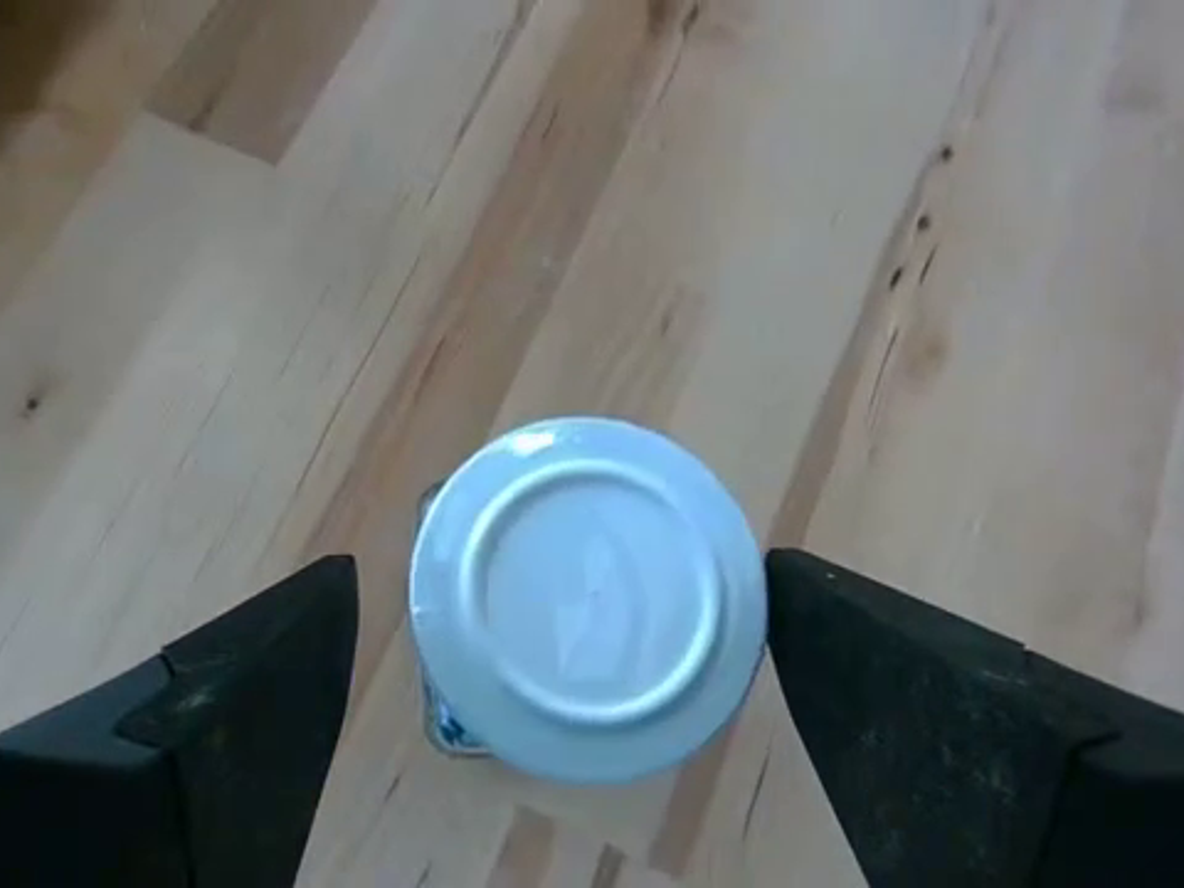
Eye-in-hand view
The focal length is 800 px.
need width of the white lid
Probably around 2 in.

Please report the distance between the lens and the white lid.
Maybe 4 in.

